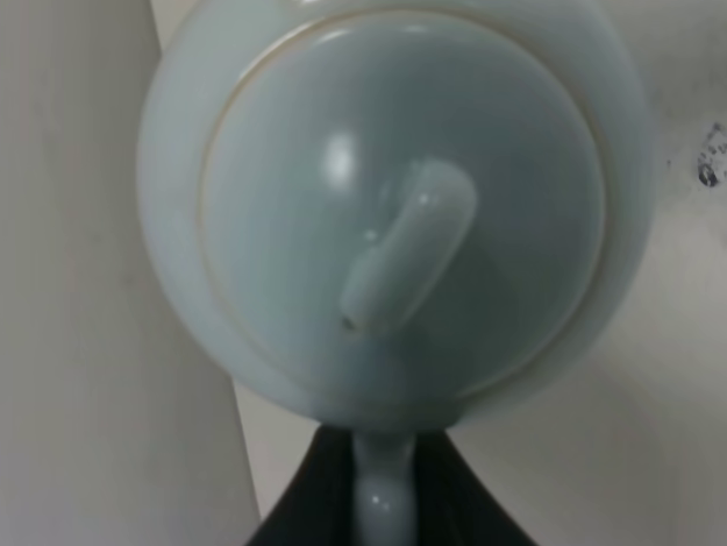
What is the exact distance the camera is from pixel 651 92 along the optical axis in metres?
0.166

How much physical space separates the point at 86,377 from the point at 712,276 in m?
0.230

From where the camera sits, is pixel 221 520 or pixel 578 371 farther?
pixel 221 520

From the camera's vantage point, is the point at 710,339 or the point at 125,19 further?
the point at 125,19

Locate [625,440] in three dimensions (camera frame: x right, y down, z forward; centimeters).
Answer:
(6.7, 4.3, 18.4)

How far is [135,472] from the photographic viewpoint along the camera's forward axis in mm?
288

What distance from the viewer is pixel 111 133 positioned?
0.296 m

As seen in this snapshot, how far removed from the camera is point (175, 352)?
30.0 centimetres

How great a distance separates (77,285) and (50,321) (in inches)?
0.68

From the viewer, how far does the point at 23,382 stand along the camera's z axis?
277 millimetres

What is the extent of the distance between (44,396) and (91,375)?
0.060ft

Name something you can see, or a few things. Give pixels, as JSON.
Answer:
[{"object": "blue porcelain teapot", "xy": [397, 204]}]

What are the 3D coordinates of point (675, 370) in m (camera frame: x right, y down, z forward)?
(0.075, 0.024, 0.172)

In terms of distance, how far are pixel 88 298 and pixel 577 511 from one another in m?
0.201

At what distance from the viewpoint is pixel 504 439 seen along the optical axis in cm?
20.9

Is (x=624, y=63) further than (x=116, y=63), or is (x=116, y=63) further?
(x=116, y=63)

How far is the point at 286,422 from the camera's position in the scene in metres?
0.264

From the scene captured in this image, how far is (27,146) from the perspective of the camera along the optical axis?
0.924 feet
